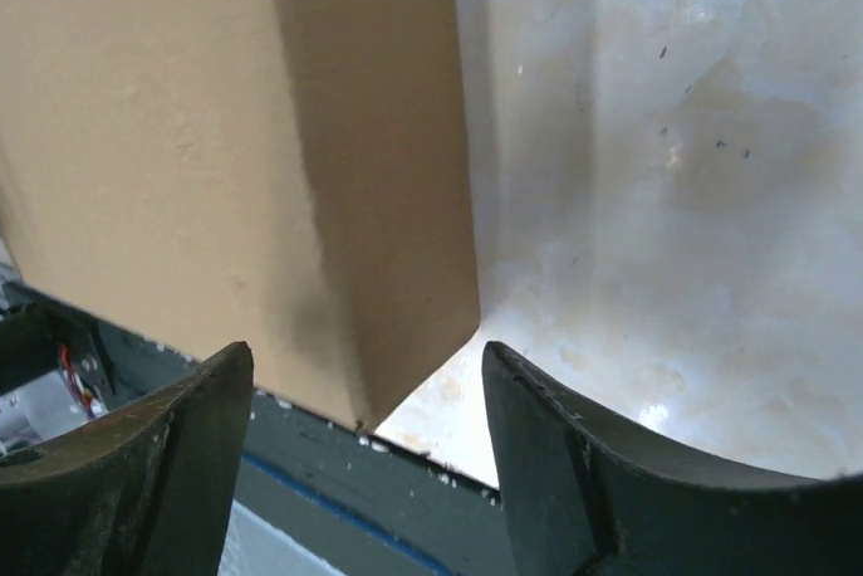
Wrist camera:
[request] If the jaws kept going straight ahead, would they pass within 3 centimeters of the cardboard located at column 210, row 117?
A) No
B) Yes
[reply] A
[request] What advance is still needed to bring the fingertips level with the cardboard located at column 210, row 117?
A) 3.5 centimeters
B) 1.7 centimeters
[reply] A
